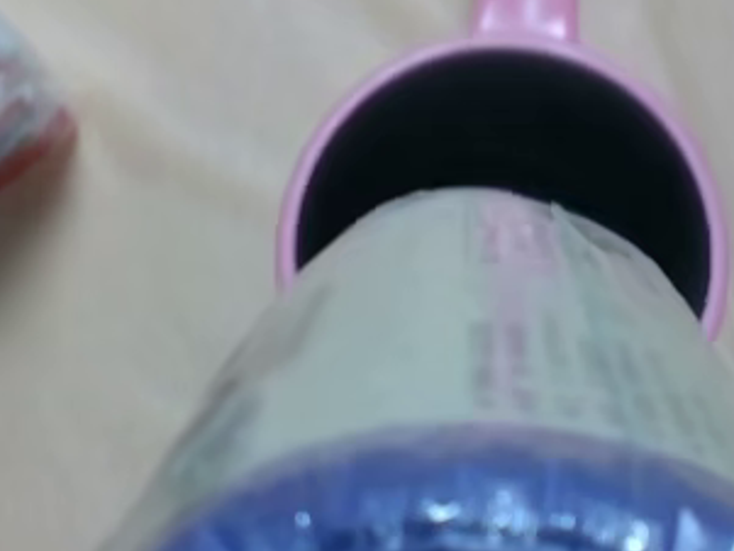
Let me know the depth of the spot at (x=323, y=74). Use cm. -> About 33.8 cm
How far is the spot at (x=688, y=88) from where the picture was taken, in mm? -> About 338 mm
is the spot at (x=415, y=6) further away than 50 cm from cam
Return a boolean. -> False
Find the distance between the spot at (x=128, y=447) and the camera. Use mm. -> About 325 mm
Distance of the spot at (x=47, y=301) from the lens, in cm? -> About 33.0 cm
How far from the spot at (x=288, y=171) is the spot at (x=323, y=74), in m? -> About 0.024 m
